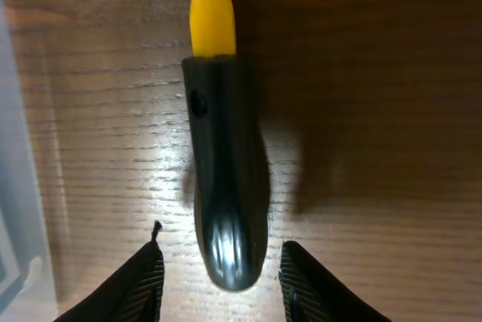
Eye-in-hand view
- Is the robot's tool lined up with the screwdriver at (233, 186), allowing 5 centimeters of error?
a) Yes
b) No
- a
